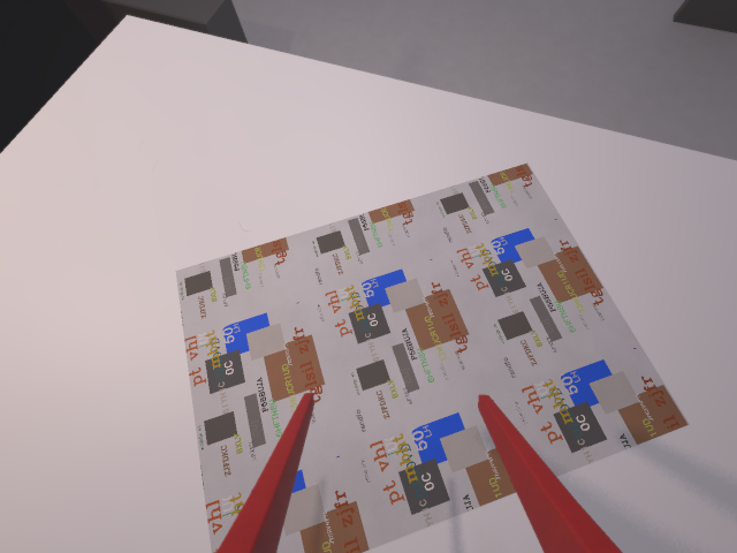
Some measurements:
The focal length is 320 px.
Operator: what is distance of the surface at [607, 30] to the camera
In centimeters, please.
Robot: 150.0
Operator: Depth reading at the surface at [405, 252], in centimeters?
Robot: 24.1
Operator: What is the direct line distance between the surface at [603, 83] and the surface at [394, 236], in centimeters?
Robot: 173.7
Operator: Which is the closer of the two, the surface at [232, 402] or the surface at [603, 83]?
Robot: surface at [232, 402]
